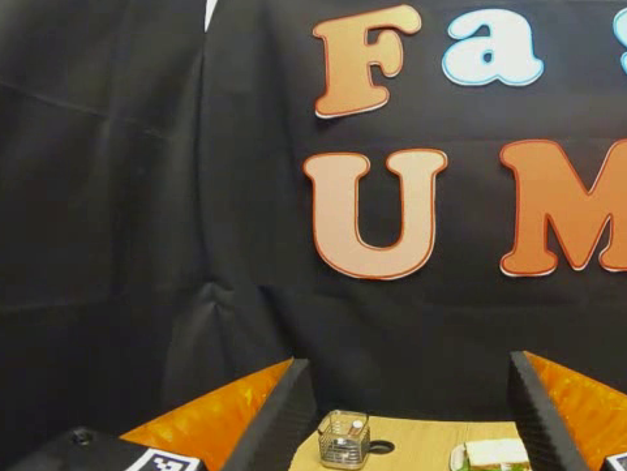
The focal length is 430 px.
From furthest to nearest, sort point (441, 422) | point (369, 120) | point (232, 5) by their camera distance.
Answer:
point (232, 5) > point (369, 120) > point (441, 422)

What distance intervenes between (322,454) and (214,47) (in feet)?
3.543

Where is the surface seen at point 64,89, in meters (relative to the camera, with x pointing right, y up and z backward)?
(-0.441, 0.251, -0.580)

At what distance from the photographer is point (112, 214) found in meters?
0.711

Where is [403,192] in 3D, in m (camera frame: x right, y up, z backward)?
(0.186, 0.100, -0.845)

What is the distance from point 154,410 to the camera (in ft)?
2.400

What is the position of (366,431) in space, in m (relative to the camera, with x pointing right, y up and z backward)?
(0.072, -0.387, -0.647)

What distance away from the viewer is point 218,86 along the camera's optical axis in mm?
986

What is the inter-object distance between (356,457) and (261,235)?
589 millimetres

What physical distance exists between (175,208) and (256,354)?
42.3 centimetres

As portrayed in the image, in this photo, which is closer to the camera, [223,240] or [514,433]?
[514,433]

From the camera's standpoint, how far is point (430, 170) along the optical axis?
82.1 cm

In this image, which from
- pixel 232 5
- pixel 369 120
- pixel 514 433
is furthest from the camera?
pixel 232 5

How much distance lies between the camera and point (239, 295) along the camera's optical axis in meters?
0.970

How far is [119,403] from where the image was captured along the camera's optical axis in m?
0.656

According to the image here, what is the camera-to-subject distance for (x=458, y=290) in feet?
2.615

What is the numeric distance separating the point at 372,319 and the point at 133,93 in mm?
725

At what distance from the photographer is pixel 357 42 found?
0.896 m

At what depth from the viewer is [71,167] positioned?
2.011 feet

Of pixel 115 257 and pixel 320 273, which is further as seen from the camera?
pixel 320 273

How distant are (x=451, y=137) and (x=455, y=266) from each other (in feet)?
0.997

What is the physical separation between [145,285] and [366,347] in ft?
1.580

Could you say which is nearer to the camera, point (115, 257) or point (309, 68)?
point (115, 257)
